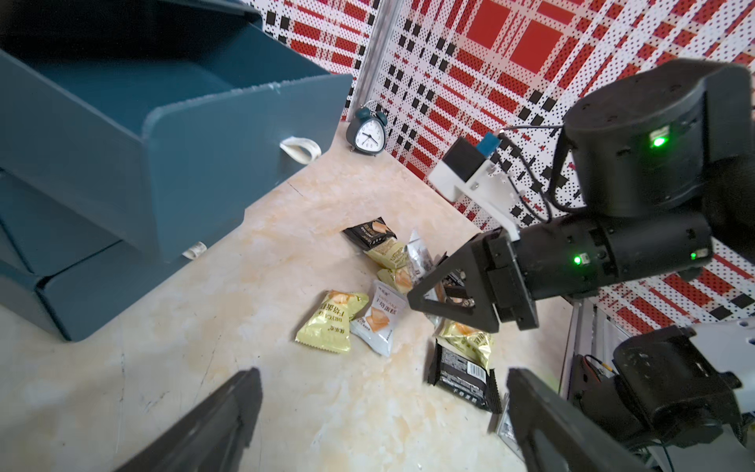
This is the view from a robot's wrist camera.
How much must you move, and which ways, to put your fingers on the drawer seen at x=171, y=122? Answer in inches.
left: 2.8; up: 3.1; forward: 1.3
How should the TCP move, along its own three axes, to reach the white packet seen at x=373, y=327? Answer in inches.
left: 0.3; down: 5.4; forward: 6.4
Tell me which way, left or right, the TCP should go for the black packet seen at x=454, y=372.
right
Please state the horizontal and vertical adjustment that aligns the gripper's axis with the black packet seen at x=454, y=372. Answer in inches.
right: 3.3; down: 7.3
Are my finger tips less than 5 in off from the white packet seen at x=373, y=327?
No
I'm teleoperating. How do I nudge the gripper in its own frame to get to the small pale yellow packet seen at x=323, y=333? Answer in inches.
left: 2.3; down: 4.8; forward: 5.4
